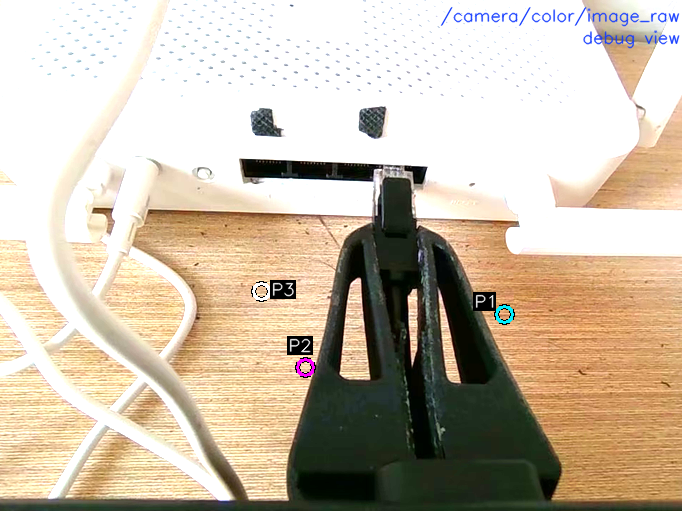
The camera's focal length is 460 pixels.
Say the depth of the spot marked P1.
0.142 m.
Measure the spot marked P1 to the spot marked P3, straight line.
0.076 m.
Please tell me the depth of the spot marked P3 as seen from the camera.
0.140 m.
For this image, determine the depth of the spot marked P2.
0.129 m.
